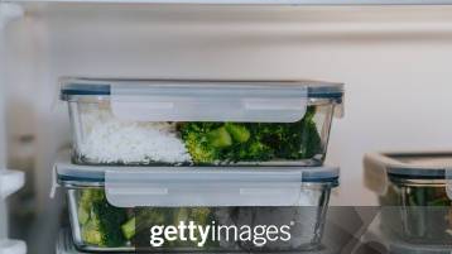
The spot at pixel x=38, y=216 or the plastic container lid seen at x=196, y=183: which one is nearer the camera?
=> The nearer one is the plastic container lid seen at x=196, y=183.
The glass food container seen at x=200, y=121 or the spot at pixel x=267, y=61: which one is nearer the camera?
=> The nearer one is the glass food container seen at x=200, y=121.
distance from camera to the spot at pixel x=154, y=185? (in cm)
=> Maybe 104.0cm.
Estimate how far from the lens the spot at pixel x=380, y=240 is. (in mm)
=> 1137mm.
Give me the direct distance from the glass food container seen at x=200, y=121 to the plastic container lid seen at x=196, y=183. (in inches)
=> Around 1.8in.
